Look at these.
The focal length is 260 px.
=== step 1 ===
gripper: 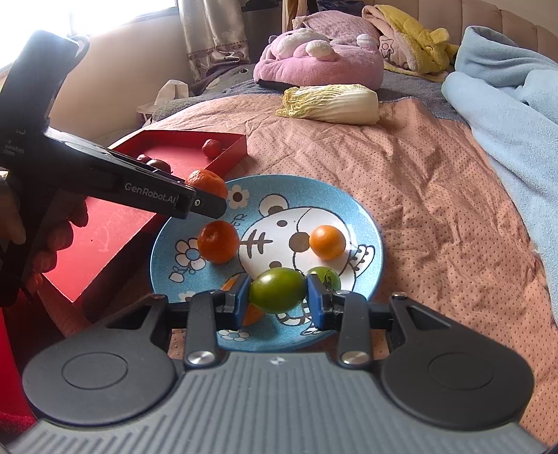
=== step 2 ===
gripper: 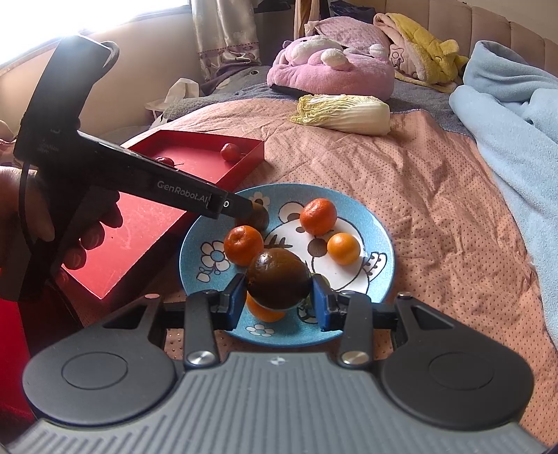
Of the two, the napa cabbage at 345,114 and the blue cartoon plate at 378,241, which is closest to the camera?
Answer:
the blue cartoon plate
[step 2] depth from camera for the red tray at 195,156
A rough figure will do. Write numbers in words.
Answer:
forty-four centimetres
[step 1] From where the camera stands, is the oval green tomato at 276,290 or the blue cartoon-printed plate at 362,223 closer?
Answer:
the oval green tomato
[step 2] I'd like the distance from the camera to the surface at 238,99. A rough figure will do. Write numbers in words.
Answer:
seventy-one centimetres
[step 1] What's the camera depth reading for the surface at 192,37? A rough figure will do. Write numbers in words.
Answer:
one hundred thirty-one centimetres
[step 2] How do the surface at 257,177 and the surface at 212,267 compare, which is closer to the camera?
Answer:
the surface at 212,267
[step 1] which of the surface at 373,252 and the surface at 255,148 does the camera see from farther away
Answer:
the surface at 255,148
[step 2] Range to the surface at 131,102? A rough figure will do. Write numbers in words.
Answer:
one hundred twenty centimetres
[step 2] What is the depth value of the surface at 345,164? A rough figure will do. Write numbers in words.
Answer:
thirty-seven centimetres
